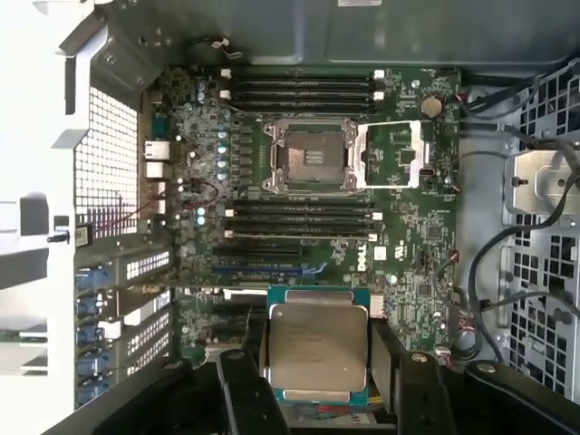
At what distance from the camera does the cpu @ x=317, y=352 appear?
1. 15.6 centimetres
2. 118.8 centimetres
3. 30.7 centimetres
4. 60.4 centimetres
1. 15.6 centimetres
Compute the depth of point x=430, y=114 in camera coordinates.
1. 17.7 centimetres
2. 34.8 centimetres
2. 34.8 centimetres
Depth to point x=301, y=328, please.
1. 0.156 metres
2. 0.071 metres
1. 0.156 metres
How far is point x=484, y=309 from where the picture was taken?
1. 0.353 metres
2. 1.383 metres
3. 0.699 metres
1. 0.353 metres
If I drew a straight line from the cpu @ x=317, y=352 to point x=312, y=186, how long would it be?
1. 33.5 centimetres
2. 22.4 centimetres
2. 22.4 centimetres
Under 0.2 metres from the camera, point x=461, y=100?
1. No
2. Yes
1. No
